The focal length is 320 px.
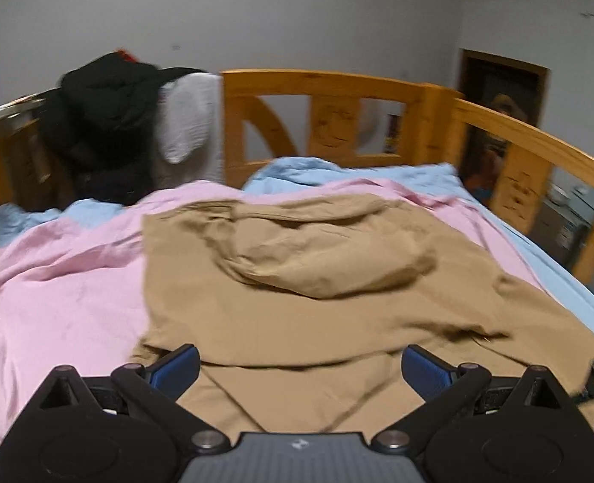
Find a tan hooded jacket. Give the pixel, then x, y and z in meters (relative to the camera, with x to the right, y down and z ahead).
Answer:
[319,311], at (0.026, 0.081, 0.365)

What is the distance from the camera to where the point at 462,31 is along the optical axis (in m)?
2.233

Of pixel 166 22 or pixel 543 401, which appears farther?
pixel 166 22

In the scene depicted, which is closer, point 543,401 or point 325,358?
point 543,401

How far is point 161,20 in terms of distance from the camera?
5.110 ft

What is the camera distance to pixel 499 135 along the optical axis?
0.622 metres

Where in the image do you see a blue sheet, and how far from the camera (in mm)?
[559, 276], 465 mm

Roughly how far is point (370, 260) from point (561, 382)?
302mm

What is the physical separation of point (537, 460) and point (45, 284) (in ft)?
1.538

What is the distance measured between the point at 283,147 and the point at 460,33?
256.3cm

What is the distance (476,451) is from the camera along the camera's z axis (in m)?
0.046

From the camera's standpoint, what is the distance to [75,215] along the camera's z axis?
469 mm

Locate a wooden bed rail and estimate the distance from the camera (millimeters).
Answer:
(328,115), 676 millimeters

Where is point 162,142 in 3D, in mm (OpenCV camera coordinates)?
(-409, -310, 888)

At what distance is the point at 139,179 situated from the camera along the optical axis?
80.5cm

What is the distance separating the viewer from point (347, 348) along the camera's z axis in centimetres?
31.4

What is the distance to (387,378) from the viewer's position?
290mm

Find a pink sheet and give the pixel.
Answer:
(63, 282)

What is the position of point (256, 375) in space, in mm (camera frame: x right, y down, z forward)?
(-39, 127, 285)

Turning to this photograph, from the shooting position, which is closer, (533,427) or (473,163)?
(533,427)

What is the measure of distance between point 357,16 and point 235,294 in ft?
8.054
